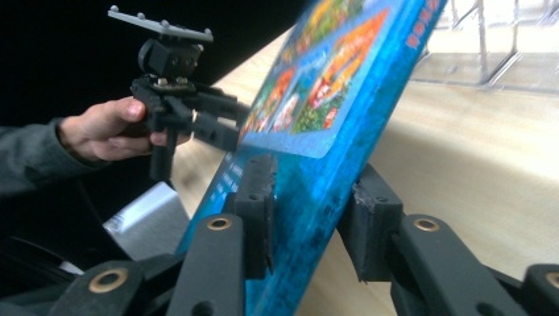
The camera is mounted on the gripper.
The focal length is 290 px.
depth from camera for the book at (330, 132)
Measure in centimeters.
9.1 cm
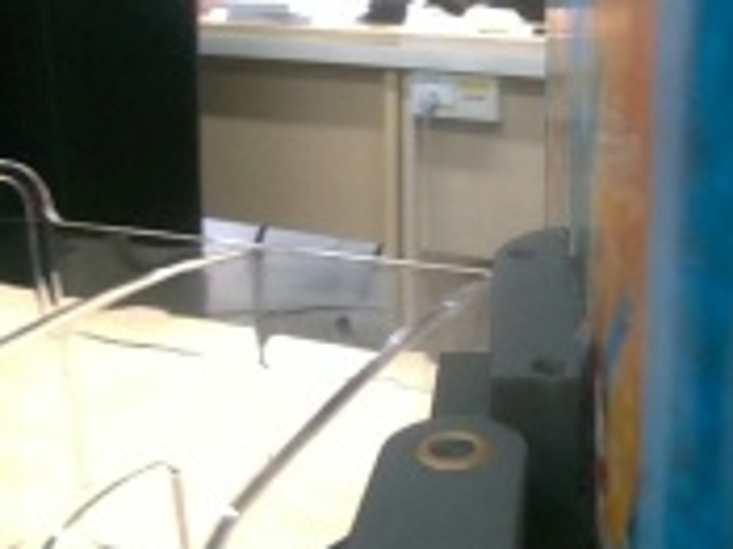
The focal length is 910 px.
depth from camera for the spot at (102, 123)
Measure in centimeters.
151.7 cm
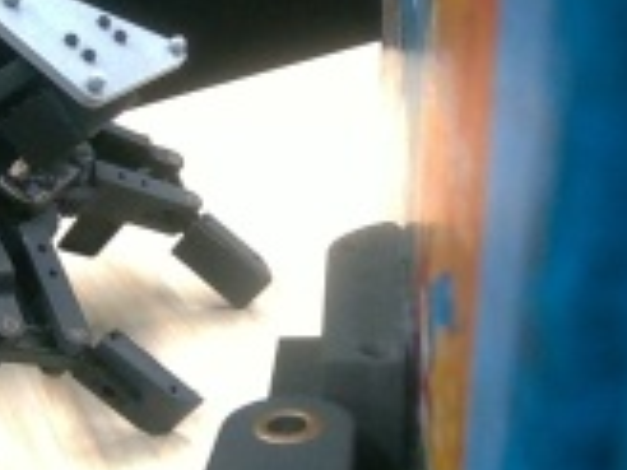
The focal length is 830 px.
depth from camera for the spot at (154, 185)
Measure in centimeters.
33.2 cm
